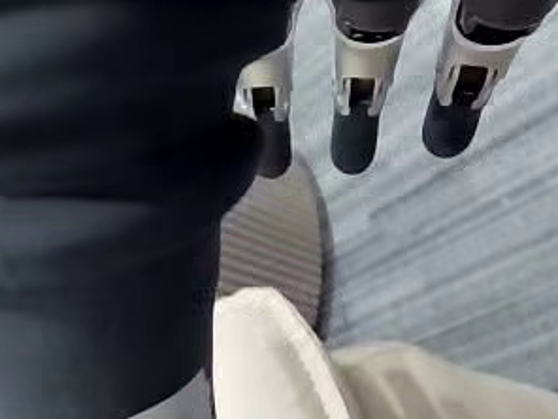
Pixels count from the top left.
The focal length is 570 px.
- How far is the spot at <274, 304> from me, looking through this camera, in cm? Reply in plain English.
- Depth: 25.5 cm.
- Could you estimate how far the spot at <374, 116> is from the camera, in cm? Reply in plain English.
- Approximately 18.3 cm.
- i need the depth for the spot at <413, 263>
Answer in cm. Reply in plain English.
- The depth is 68.1 cm.
